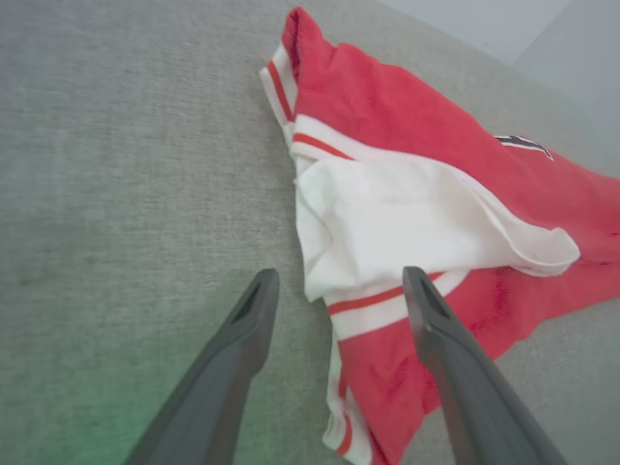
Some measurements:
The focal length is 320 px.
Is the white sleeve at [399, 213] less than 6 cm away from where the picture was taken? Answer yes or no.
=> no
How long would a straight line from the spot at pixel [113, 190] to the white sleeve at [399, 213] be?
=> about 10.5 cm
Can you tell how far the spot at pixel [113, 190] is from the camera?
=> about 11.3 cm
Is the spot at pixel [520, 201] more distant from the camera than 7.3 cm? Answer yes or no.
=> yes
Which is further into the scene, the spot at pixel [44, 267] or the spot at pixel [166, 29]?
=> the spot at pixel [166, 29]
Find the distance between the spot at pixel [616, 272] and the camera.
=> about 21.5 cm
